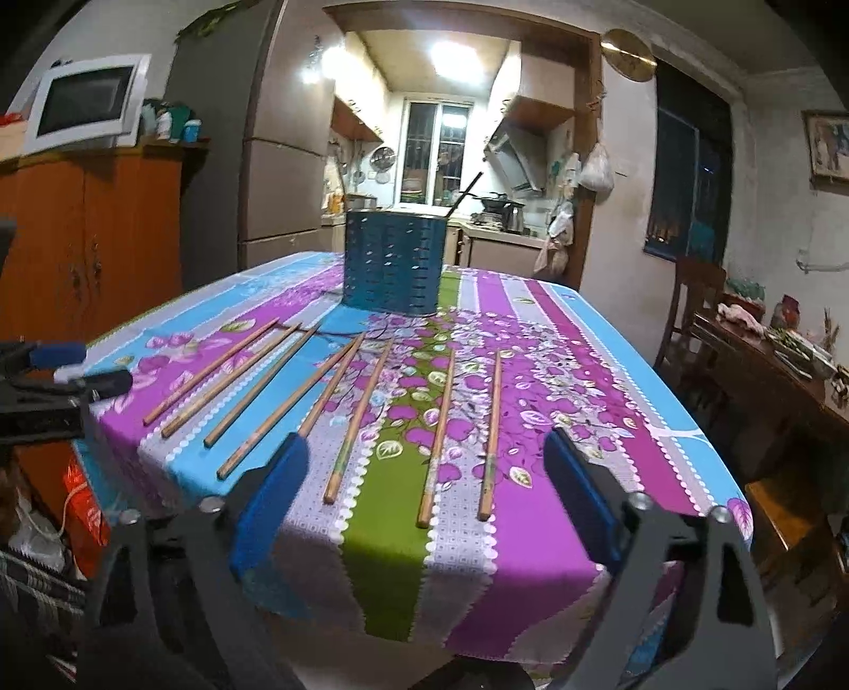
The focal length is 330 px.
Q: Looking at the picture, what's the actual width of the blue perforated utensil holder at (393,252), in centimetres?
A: About 14.0 cm.
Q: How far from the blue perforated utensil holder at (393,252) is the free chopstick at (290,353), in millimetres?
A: About 198 mm.
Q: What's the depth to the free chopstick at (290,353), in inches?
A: About 12.5 in.
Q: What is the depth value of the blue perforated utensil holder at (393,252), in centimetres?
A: About 42.6 cm.
